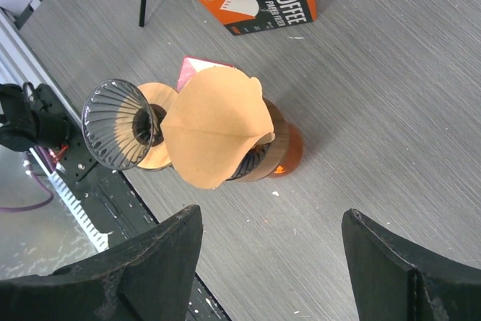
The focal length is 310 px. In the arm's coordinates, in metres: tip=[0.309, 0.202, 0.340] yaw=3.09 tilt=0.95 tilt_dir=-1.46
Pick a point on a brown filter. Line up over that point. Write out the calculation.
Brown filter: pixel (217, 123)
Going straight down, the gripper lands at: (324, 200)
Error right in the picture ~ -0.077 m
Error up in the picture ~ 0.073 m
Picture right, in the arm's axes = (cos(yaw), sin(yaw)) = (cos(3.09), sin(3.09)) = (-0.999, 0.052)
Picture up, in the arm's axes = (-sin(yaw), cos(yaw)) = (-0.052, -0.999)
Move = error right * picture right + error up * picture up = -0.077 * (-0.999, 0.052) + 0.073 * (-0.052, -0.999) = (0.073, -0.077) m
Goal = tip + move = (0.309, 0.202) + (0.073, -0.077) = (0.382, 0.125) m
Length of the move = sqrt(0.073**2 + (-0.077)**2) = 0.106 m
Lined up before the move (within 0.02 m)? 0.106 >= 0.02, so no
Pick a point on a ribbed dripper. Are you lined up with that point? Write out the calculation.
Ribbed dripper: pixel (116, 123)
Going straight down, the gripper lands at: (324, 200)
Error right in the picture ~ -0.269 m
Error up in the picture ~ 0.107 m
Picture right, in the arm's axes = (cos(yaw), sin(yaw)) = (cos(3.09), sin(3.09)) = (-0.999, 0.052)
Picture up, in the arm's axes = (-sin(yaw), cos(yaw)) = (-0.052, -0.999)
Move = error right * picture right + error up * picture up = -0.269 * (-0.999, 0.052) + 0.107 * (-0.052, -0.999) = (0.263, -0.121) m
Goal = tip + move = (0.309, 0.202) + (0.263, -0.121) = (0.572, 0.081) m
Length of the move = sqrt(0.263**2 + (-0.121)**2) = 0.289 m
Lined up (within 0.02 m)? 0.289 >= 0.02, so no
